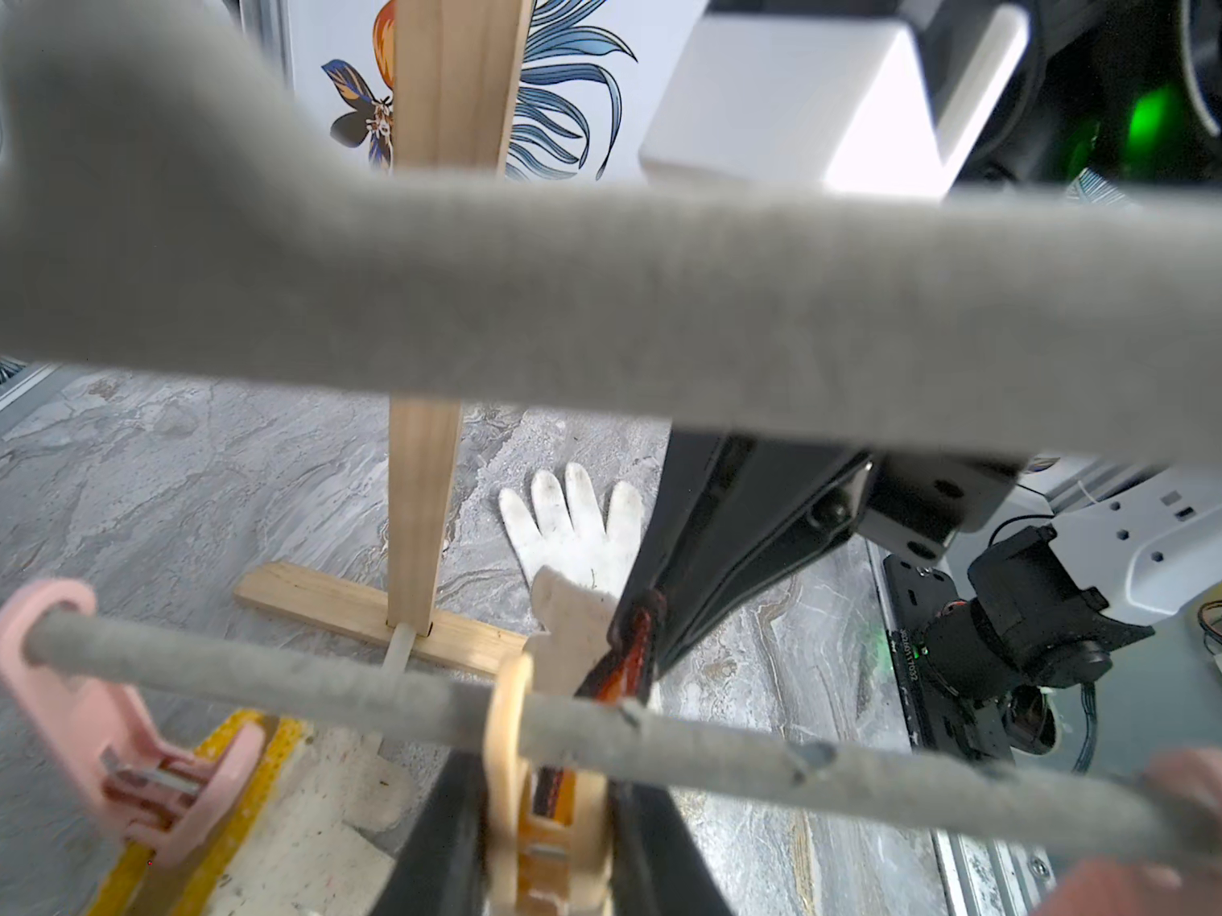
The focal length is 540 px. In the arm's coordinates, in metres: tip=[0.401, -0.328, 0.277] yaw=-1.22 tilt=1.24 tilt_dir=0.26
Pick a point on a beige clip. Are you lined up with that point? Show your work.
Beige clip: pixel (551, 860)
Spot straight below the gripper: (554, 762)
Error right in the picture ≈ -0.001 m
Error up in the picture ≈ -0.015 m
Picture right, in the arm's axes = (cos(yaw), sin(yaw)) = (cos(-1.22), sin(-1.22)) = (0.344, -0.939)
Picture up, in the arm's axes = (-sin(yaw), cos(yaw)) = (0.939, 0.344)
Move = error right × picture right + error up × picture up = -0.001 × (0.344, -0.939) + (-0.015) × (0.939, 0.344) = (-0.014, -0.004) m
New position = tip + move = (0.401, -0.328) + (-0.014, -0.004) = (0.387, -0.332) m
Distance to move = √((-0.014)² + (-0.004)²) = 0.015 m
Lined up (within 0.02 m)? 0.015 < 0.02, so yes
